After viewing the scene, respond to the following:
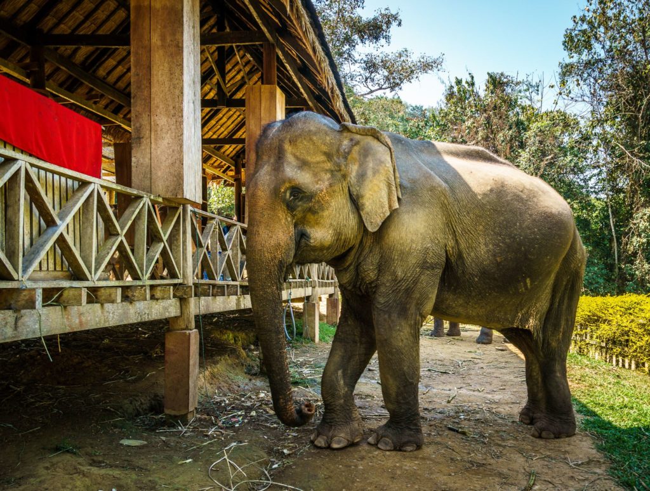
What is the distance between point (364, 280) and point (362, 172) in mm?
841

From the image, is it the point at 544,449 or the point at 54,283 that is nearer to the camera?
the point at 54,283

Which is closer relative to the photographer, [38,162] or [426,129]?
[38,162]

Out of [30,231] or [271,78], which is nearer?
[30,231]

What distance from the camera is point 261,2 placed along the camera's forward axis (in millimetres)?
6320

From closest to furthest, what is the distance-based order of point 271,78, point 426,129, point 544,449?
1. point 544,449
2. point 271,78
3. point 426,129

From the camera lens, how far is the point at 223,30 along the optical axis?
8.26 meters

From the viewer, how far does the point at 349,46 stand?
22.7 m

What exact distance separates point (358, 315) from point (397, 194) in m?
1.21

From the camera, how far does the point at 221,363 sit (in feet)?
21.2

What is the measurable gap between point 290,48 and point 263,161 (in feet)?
15.3

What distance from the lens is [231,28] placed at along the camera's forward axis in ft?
29.9

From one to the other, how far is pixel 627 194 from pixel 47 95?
1699cm

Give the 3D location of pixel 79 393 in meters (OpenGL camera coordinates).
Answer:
(-2.16, -1.30, -4.79)

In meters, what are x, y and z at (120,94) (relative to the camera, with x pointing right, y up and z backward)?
(-3.46, 2.56, -9.25)

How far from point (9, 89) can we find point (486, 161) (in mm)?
3924

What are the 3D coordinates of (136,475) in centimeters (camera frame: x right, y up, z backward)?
(-118, -144, -342)

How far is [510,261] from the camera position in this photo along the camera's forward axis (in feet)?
14.5

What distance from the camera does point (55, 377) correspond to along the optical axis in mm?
5078

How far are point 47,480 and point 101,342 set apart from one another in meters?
3.36

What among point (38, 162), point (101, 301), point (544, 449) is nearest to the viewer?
point (38, 162)

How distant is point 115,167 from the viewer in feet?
28.7

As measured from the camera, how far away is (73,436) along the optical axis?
12.9 ft
